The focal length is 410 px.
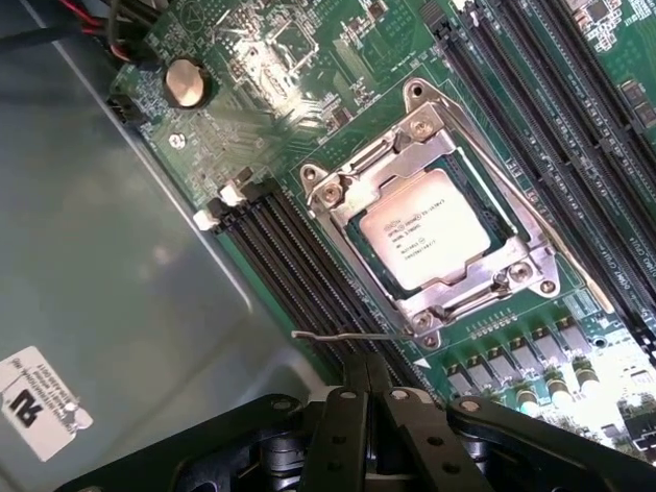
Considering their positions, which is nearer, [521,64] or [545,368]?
[521,64]

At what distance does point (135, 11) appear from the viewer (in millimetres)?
192

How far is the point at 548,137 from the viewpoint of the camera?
5.75 inches

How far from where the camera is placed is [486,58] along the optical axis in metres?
0.14

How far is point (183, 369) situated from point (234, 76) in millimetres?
125

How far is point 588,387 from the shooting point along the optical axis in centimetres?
16.4

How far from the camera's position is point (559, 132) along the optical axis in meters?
0.14

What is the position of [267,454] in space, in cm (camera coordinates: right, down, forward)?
(-1.4, 5.0, 9.7)

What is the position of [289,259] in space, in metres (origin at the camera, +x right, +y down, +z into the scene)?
(-0.018, 0.006, 0.197)

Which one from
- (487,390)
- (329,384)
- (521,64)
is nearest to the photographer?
(521,64)

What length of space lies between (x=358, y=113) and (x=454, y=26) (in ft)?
0.15

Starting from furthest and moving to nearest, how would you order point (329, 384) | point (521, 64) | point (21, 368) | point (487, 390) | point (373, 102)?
1. point (329, 384)
2. point (487, 390)
3. point (373, 102)
4. point (521, 64)
5. point (21, 368)

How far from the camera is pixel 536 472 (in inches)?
3.33

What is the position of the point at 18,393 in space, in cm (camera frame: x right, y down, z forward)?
(-8.7, 4.2, 11.4)

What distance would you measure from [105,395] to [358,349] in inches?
4.37

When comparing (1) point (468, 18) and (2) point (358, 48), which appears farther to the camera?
(2) point (358, 48)

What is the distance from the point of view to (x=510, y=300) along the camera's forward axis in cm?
17.1

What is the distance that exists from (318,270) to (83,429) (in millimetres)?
110

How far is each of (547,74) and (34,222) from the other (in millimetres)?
186

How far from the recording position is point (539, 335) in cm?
16.8

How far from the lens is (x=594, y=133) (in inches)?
5.51

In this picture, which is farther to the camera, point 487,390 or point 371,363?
point 487,390

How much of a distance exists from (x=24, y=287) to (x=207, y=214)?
7.6 cm
